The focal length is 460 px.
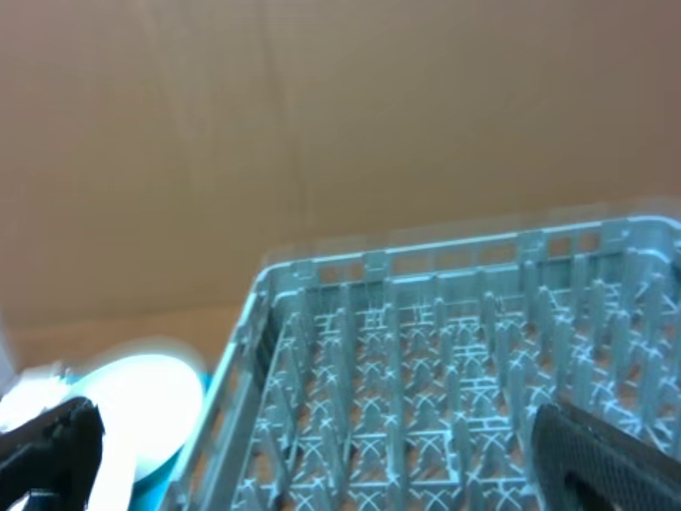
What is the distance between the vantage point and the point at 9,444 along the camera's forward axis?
0.067 m

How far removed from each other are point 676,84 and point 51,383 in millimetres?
837

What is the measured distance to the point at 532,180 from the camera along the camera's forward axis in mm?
616

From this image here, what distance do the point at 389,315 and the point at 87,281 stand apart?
52.6cm

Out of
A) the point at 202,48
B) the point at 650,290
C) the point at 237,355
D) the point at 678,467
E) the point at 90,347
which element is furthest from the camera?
the point at 90,347

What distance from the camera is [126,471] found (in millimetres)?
440

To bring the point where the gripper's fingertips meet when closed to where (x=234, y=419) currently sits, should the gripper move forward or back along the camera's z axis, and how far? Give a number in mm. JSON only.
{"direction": "forward", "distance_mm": 338}

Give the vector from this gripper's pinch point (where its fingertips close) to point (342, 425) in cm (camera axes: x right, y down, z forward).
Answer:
(0.7, 13.4, 36.3)

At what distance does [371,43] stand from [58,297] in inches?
26.49

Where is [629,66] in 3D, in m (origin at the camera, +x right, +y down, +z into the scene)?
(0.332, -0.218, 0.543)

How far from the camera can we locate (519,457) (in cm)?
40.2

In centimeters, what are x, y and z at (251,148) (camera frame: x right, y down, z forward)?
(-12.3, -14.7, 62.8)

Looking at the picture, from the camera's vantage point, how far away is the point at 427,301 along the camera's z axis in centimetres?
60.1

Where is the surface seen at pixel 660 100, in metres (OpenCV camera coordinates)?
(0.376, -0.183, 0.557)

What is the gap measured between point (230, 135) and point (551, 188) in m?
0.434

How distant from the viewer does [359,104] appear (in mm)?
588

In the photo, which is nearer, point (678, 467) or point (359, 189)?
point (678, 467)

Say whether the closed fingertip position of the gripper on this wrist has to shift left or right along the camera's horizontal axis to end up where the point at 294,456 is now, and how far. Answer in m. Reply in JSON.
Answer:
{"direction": "left", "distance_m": 0.039}

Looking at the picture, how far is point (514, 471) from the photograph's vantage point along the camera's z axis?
0.385 m

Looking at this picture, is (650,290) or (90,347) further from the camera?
(90,347)

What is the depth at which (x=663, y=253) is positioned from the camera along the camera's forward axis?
0.532 meters

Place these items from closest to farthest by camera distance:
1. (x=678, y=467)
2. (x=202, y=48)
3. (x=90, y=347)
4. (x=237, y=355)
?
1. (x=678, y=467)
2. (x=237, y=355)
3. (x=202, y=48)
4. (x=90, y=347)

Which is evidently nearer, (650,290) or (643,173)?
(650,290)

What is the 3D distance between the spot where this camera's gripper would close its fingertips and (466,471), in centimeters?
34.9

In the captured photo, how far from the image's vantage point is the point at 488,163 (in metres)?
0.610

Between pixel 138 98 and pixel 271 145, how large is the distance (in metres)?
0.192
